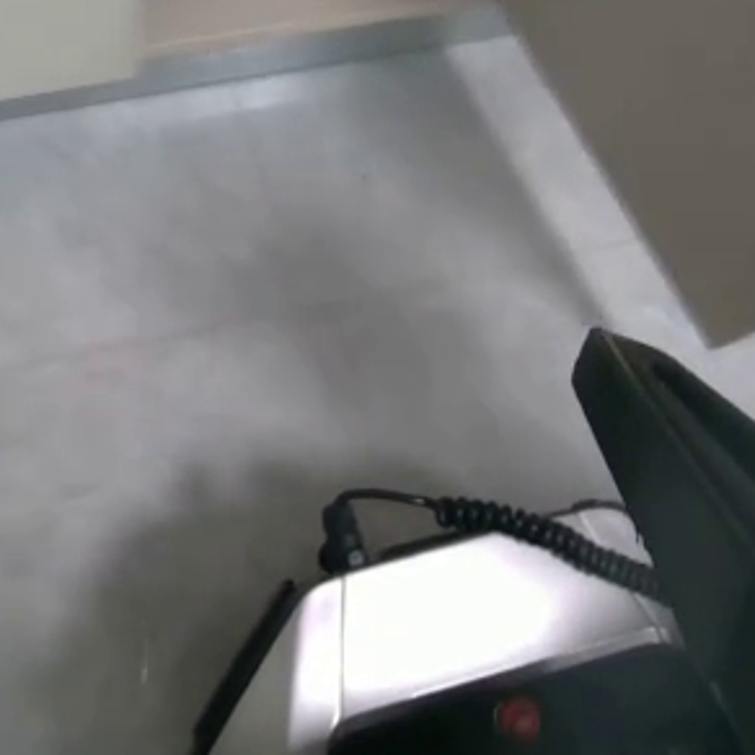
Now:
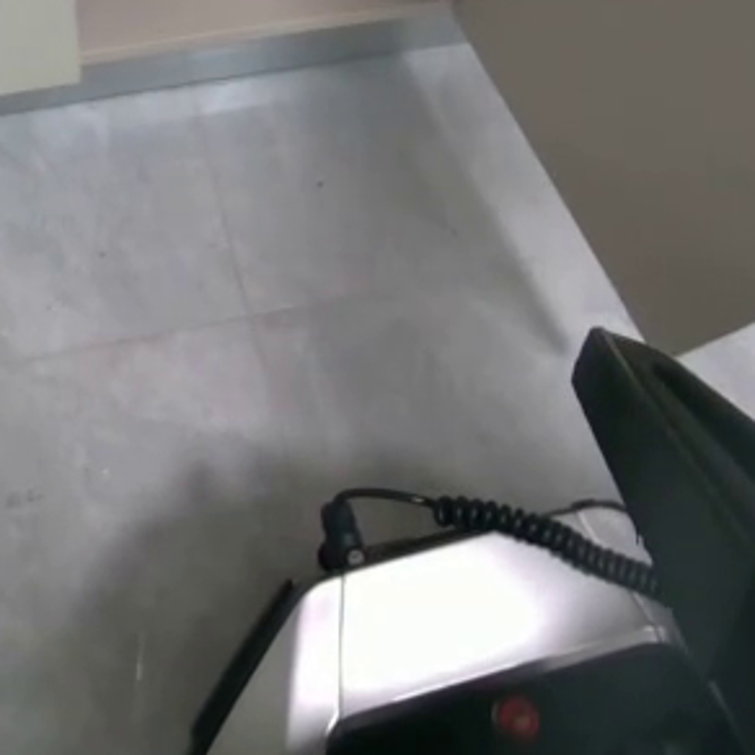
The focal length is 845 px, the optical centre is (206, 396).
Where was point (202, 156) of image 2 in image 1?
[249, 151]
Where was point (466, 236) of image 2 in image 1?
[510, 228]
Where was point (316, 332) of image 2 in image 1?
[364, 324]
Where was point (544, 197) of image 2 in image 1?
[586, 189]
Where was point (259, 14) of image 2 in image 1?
[310, 9]
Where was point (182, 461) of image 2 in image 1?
[233, 456]
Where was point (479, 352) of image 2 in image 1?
[525, 343]
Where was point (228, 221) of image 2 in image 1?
[275, 214]
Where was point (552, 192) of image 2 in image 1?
[594, 184]
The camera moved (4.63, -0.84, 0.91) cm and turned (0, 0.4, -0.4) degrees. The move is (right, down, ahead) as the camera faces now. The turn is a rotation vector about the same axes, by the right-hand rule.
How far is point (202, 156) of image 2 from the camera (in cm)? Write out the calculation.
Same point in image 1: (249, 151)
Lens distortion: small
Corrected for the turn = (249, 151) rotated by (0, -0.4, 0.4) degrees = (245, 151)
Disparity in x = 245 - 202 = 43 px
Pixels from centre = 245 - 206 = 39 px
Depth = (focal length * move right - pixels from centre * move ahead) / disparity = (845 * 4.63 - 39 * 0.91) / 43 = (3912.35 - 35.49) / 43 = 3876.86 / 43 = 90.2 cm
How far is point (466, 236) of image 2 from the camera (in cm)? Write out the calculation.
Same point in image 1: (510, 228)
Lens distortion: small
Corrected for the turn = (510, 228) rotated by (0, -0.4, 0.4) degrees = (505, 231)
Disparity in x = 505 - 466 = 39 px
Pixels from centre = 505 - 206 = 299 px
Depth = (focal length * move right - pixels from centre * move ahead) / disparity = (845 * 4.63 - 299 * 0.91) / 39 = (3912.35 - 272.09) / 39 = 3640.26 / 39 = 93.3 cm
